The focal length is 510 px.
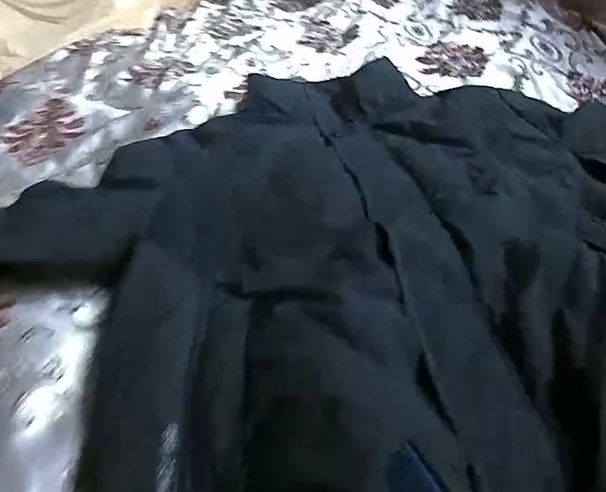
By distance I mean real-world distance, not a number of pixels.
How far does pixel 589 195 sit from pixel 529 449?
0.300 m

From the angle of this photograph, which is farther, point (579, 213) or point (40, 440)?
point (579, 213)

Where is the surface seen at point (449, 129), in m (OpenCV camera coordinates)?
(0.170, -0.131, 0.551)

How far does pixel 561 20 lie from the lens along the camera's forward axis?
0.938m

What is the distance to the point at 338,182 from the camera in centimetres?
46.4

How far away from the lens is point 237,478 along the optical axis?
196 mm

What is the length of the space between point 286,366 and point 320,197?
219mm

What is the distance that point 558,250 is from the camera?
1.143ft

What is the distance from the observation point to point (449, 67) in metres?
0.855

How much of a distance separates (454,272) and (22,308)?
0.332 meters

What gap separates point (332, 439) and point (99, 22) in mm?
1339

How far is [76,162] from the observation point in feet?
2.073

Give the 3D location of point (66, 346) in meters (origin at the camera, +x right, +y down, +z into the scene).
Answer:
(-0.162, 0.069, 0.318)

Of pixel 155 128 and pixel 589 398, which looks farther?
pixel 155 128

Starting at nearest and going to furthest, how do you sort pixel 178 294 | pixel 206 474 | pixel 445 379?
pixel 206 474 < pixel 445 379 < pixel 178 294

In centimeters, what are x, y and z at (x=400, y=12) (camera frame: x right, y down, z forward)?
(26.3, -55.8, 113.0)

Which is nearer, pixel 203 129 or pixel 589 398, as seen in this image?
pixel 589 398

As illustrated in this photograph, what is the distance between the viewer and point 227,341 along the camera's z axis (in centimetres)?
29.7

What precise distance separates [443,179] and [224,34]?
0.809 m

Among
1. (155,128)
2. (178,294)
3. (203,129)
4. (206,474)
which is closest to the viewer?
(206,474)

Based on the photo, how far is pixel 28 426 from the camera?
25.7cm

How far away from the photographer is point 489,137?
0.530 meters

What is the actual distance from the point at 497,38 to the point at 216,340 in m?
0.917
